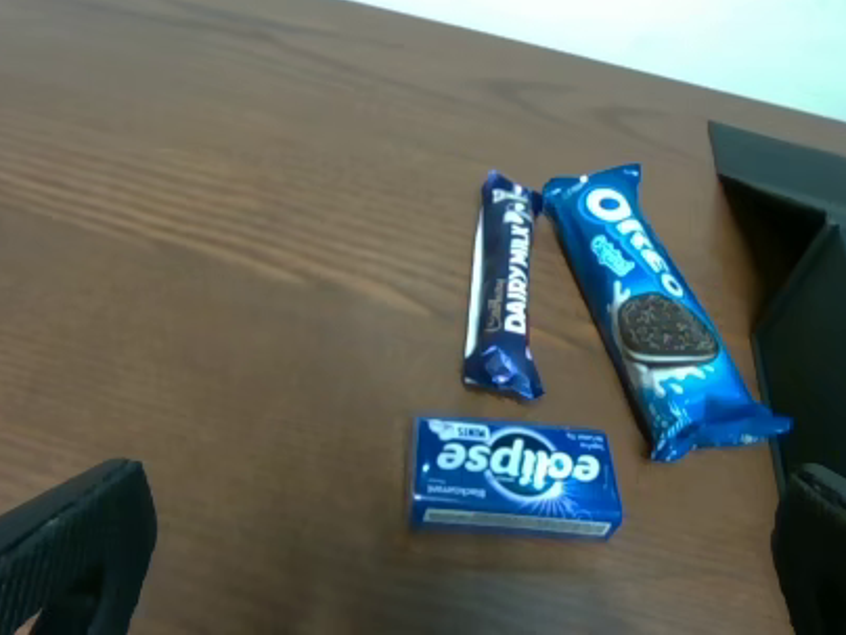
(1) Relative to where the hand is now, is the blue Oreo packet at (698, 411) left or right?
Solution: For the blue Oreo packet at (698, 411), it's right.
(2) Q: how far are the fingertips from the blue Eclipse box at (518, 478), in m?
Solution: Something like 0.159 m.
(3) How far forward, along the gripper's axis, is the blue Oreo packet at (698, 411) from the tips of the jaws, in m?
Solution: Roughly 0.145 m.
